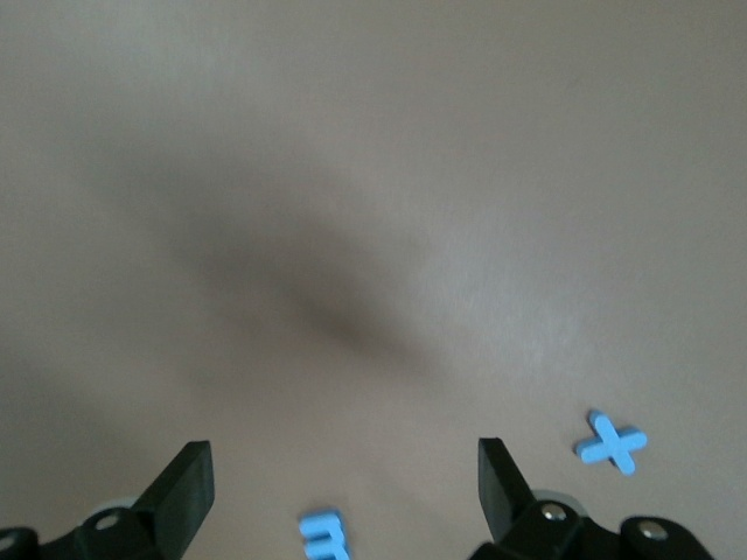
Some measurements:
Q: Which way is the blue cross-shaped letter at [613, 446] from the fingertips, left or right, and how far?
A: 14.3cm right
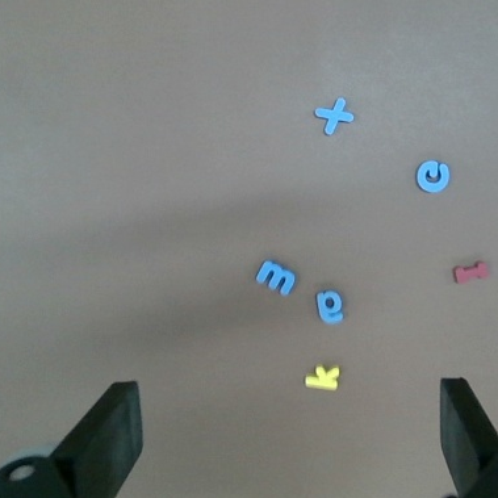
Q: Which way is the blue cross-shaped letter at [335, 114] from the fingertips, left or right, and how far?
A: 2.5cm right
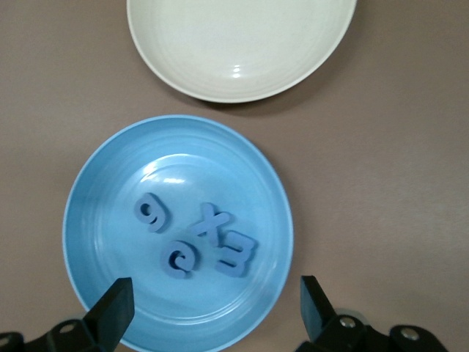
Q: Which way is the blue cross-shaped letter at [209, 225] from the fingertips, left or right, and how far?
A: 1.2cm left
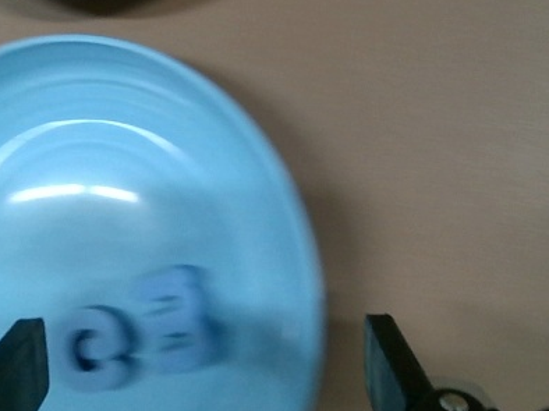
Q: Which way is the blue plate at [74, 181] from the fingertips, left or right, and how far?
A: 5.9cm left
